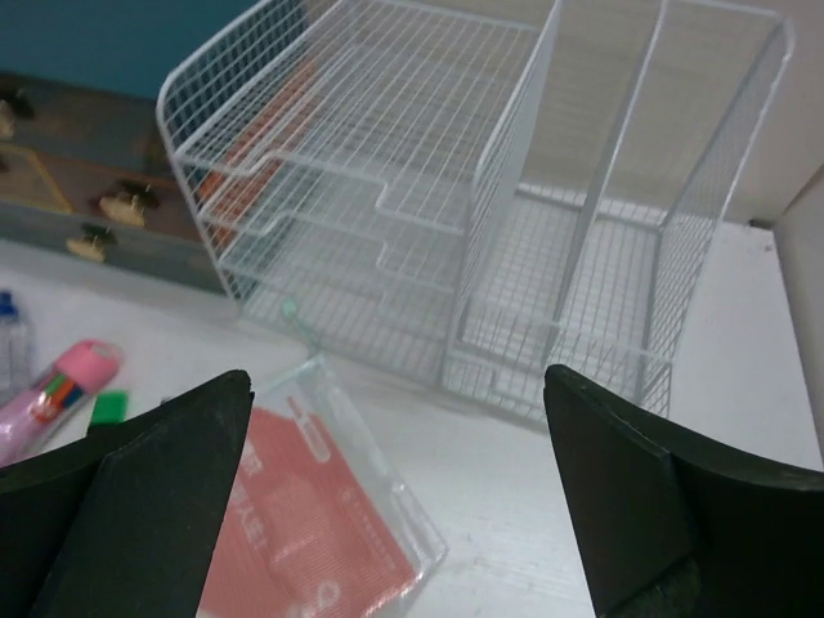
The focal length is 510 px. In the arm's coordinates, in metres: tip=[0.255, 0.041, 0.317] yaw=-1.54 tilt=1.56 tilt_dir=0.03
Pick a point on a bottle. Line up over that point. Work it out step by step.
Bottle: at (86, 366)
Going straight down, the gripper lands at: (396, 588)
Error right in the image ~ -0.277 m
Error up in the image ~ 0.170 m
Image right, in the arm's axes = (cos(yaw), sin(yaw)) = (cos(-1.54), sin(-1.54)) = (0.031, -1.000)
Image up, in the arm's axes = (-sin(yaw), cos(yaw)) = (1.000, 0.031)
Move = error right * image right + error up * image up = -0.277 * (0.031, -1.000) + 0.170 * (1.000, 0.031) = (0.161, 0.282) m
Goal = tip + move = (0.255, 0.041) + (0.161, 0.282) = (0.416, 0.323) m
Distance to move = sqrt(0.161**2 + 0.282**2) = 0.325 m
Lined up to begin with (within 0.02 m)? 0.325 >= 0.02, so no
